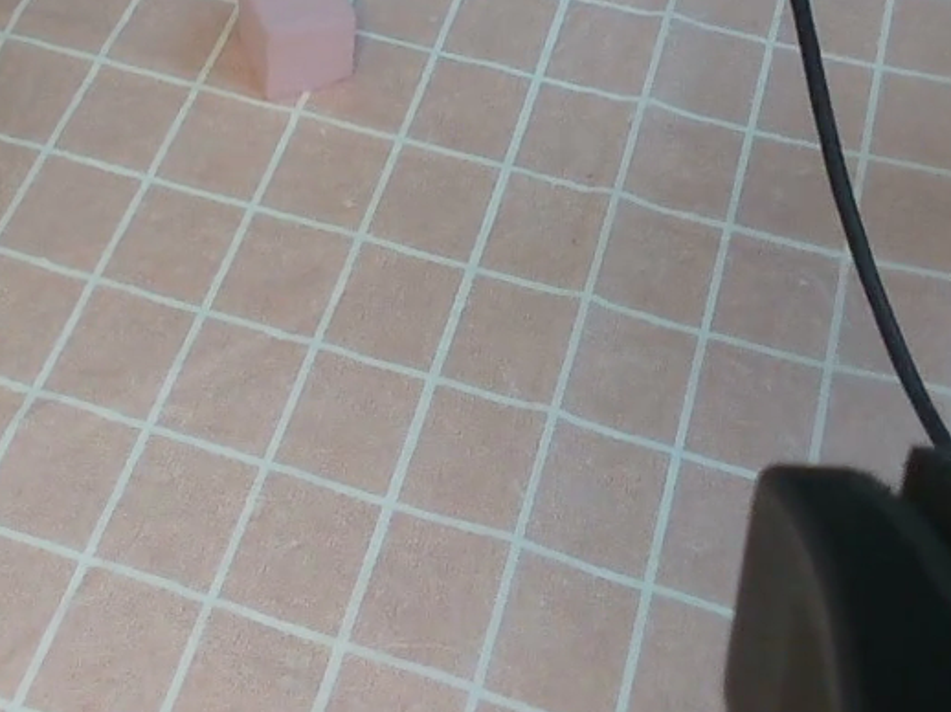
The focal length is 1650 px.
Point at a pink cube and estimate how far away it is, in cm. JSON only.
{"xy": [298, 26], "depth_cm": 62.3}
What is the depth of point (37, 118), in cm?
63.8
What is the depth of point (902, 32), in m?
0.67
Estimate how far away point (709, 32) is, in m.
0.68
